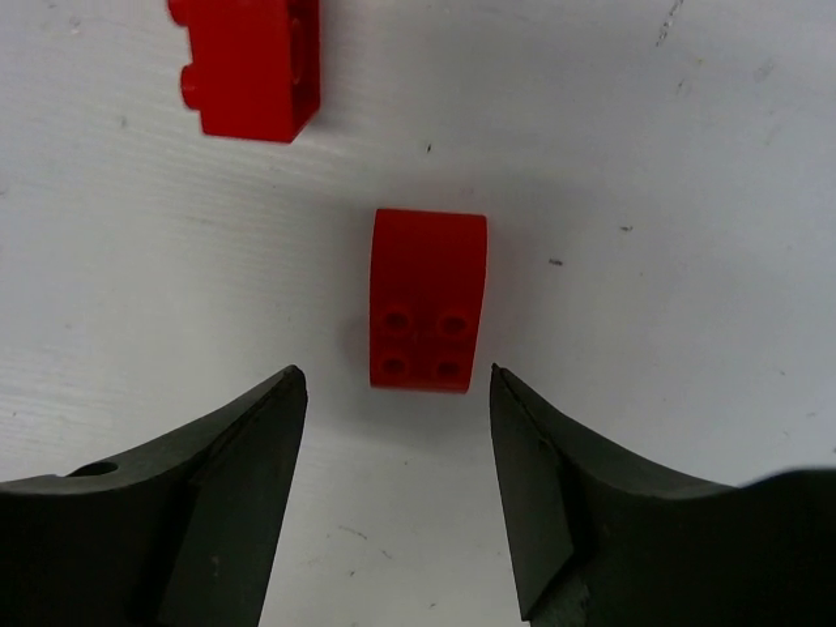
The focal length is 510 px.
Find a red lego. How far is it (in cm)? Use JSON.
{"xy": [427, 255], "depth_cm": 13.9}
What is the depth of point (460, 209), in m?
0.15
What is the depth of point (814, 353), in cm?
17.2
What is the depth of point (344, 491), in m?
0.22
